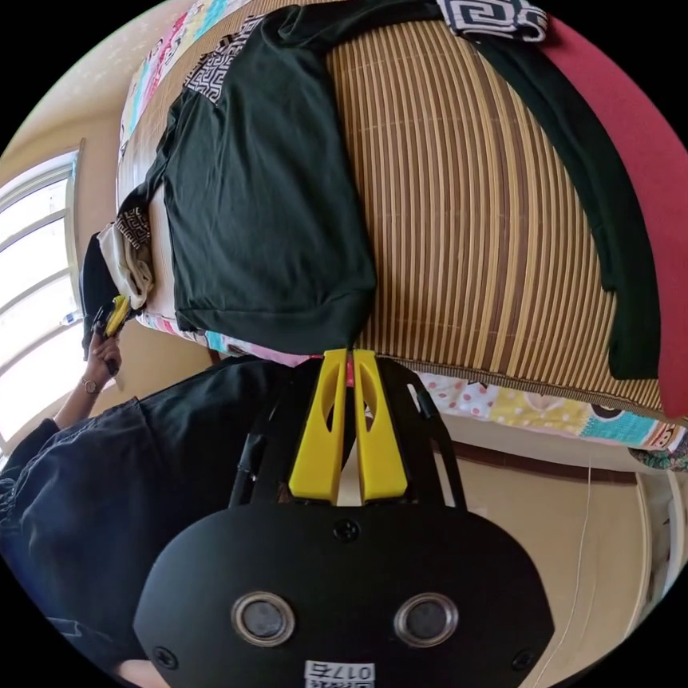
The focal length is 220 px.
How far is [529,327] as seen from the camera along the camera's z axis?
0.158 metres

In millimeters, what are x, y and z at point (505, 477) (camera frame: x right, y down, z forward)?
(737, 590, 735)

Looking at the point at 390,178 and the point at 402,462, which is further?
the point at 390,178

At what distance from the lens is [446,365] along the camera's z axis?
0.686ft

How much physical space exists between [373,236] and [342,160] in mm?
85

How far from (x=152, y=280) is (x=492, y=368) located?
0.865 meters

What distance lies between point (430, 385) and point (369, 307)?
0.105 metres

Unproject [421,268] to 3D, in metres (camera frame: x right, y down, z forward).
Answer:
(0.070, -0.069, 0.191)

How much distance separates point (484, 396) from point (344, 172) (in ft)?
0.869

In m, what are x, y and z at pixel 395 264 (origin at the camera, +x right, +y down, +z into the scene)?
(0.048, -0.075, 0.200)

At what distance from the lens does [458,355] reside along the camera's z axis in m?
0.200

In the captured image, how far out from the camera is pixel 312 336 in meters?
0.257

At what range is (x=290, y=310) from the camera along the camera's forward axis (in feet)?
0.867

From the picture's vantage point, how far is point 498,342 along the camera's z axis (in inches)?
6.94

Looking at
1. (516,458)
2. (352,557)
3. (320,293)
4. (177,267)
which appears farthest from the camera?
(516,458)

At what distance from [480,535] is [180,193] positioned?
0.568m

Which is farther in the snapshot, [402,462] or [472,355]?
[472,355]

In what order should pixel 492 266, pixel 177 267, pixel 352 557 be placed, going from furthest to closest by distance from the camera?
pixel 177 267
pixel 492 266
pixel 352 557

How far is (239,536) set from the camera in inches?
1.49

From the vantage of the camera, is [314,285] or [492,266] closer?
[492,266]

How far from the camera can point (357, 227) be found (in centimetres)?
19.8

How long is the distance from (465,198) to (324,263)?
0.149m

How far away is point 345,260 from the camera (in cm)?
21.6
